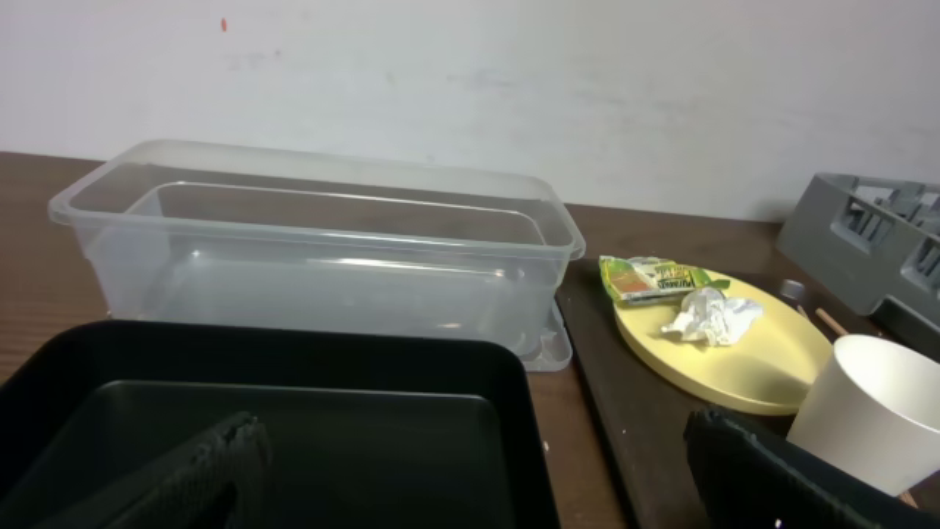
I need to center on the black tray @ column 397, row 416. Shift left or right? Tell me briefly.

To line up with the black tray @ column 397, row 416, the gripper must shift left.

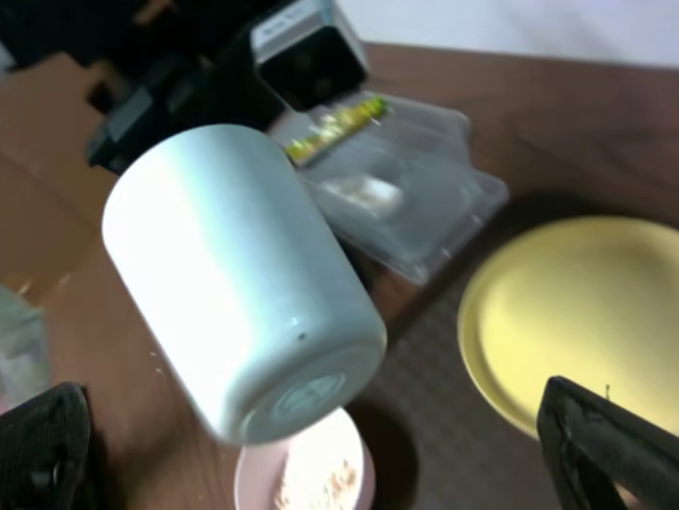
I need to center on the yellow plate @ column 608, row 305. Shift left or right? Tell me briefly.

To line up with the yellow plate @ column 608, row 305, the gripper must shift right.

